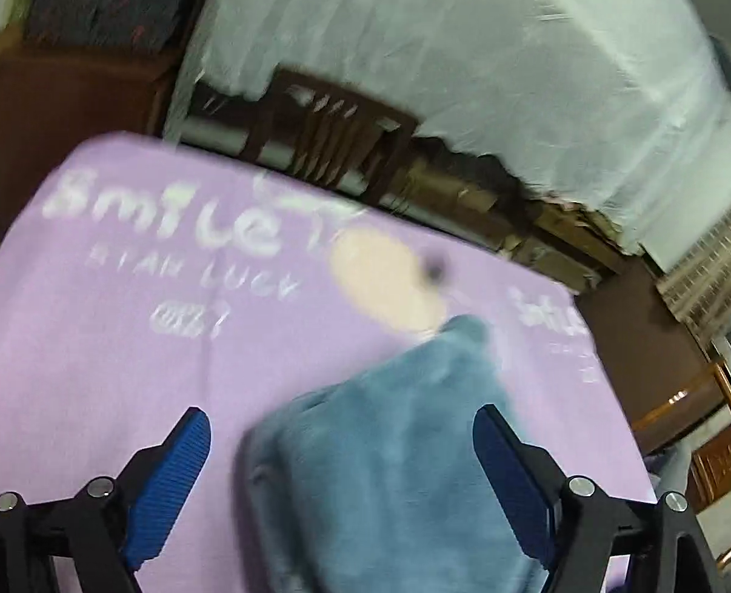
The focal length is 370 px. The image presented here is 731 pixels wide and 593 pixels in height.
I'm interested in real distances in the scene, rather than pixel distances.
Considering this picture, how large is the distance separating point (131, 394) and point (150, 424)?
24 millimetres

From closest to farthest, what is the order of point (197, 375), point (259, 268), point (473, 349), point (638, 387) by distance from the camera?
point (197, 375), point (473, 349), point (259, 268), point (638, 387)

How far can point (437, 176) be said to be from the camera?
1156 mm

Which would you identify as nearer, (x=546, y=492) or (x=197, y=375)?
(x=546, y=492)

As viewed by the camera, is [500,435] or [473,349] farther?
[473,349]

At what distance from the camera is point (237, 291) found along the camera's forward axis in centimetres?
30.4

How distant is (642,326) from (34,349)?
6.258 feet

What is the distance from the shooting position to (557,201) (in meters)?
1.215

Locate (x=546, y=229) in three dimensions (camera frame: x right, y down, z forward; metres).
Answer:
(0.672, -0.249, 1.255)

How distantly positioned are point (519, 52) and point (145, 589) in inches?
48.02

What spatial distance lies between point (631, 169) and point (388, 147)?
105.1cm

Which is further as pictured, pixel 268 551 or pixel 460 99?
pixel 460 99

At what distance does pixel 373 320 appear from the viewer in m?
0.370

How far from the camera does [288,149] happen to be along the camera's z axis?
87.0cm

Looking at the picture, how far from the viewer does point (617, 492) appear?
15.45 inches

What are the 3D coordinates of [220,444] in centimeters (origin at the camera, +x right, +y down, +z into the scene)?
(-9.2, 9.4, 21.1)

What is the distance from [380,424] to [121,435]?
160mm

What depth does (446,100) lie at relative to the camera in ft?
2.982

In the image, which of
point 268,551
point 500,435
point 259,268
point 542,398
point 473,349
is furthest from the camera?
point 542,398

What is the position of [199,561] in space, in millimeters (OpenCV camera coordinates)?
(-91, 147, 154)

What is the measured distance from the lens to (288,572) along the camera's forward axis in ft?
0.526

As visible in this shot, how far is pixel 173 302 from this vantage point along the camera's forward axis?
262mm

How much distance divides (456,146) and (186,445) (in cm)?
111.3
